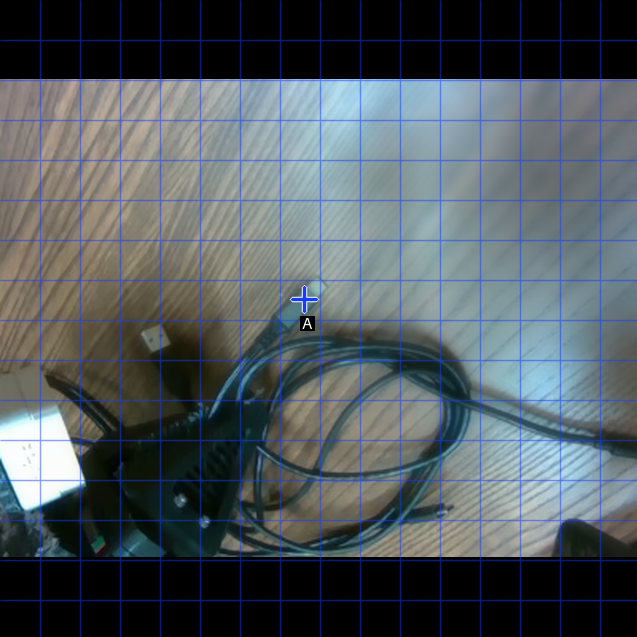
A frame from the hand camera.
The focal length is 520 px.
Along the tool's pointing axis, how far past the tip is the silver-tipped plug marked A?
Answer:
Approx. 0.174 m.
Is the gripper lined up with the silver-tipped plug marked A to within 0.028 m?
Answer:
Yes.
